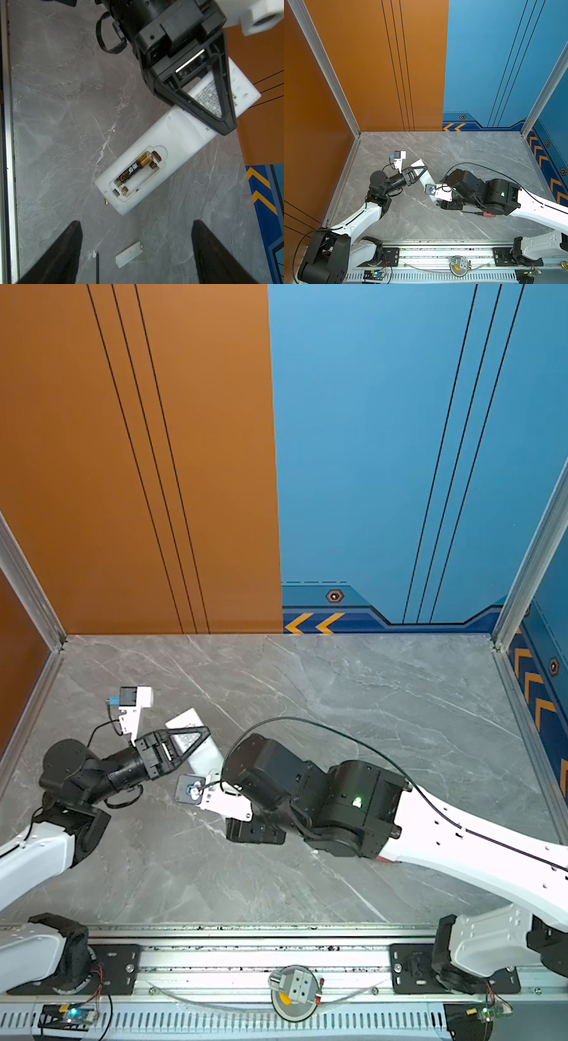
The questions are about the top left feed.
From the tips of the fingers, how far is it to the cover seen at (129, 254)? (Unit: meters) 0.317
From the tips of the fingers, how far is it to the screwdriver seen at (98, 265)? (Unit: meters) 0.307
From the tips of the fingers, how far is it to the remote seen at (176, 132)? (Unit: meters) 0.091
